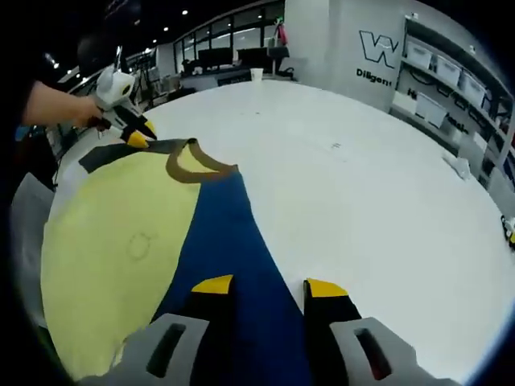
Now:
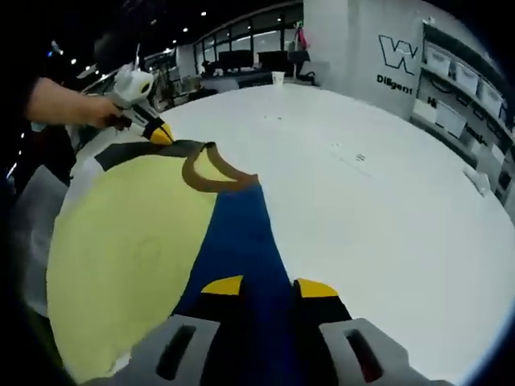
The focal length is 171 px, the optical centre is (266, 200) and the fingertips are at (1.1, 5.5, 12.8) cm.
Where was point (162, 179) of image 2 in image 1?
[147, 175]
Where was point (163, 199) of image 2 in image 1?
[150, 193]
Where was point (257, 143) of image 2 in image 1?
[236, 137]
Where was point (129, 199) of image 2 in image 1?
[116, 196]
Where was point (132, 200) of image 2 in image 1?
[119, 197]
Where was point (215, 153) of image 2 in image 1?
[197, 148]
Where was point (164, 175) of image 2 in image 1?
[149, 171]
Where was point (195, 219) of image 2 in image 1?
[181, 208]
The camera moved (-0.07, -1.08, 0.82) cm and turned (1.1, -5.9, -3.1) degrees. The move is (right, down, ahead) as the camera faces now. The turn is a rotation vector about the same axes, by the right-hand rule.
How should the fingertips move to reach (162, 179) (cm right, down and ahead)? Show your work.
Match in image 1: (147, 175)
Lens distortion: too large to triangulate
Depth ~ 20.8 cm
Right of the camera ~ -14.7 cm
Down from the camera ~ -3.0 cm
From the fingertips = (right, down, depth) - fingertips = (-14.7, -3.0, 20.8) - (1.1, 5.5, 12.8) = (-15.8, -8.5, 8.0) cm
Would the fingertips close on that exact spot? no
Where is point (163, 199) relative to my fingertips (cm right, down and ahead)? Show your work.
Match in image 1: (150, 193)
Lens distortion: too large to triangulate
Depth ~ 18.1 cm
Right of the camera ~ -12.5 cm
Down from the camera ~ -0.2 cm
From the fingertips = (right, down, depth) - fingertips = (-12.5, -0.2, 18.1) - (1.1, 5.5, 12.8) = (-13.6, -5.7, 5.3) cm
Would the fingertips close on that exact spot? no
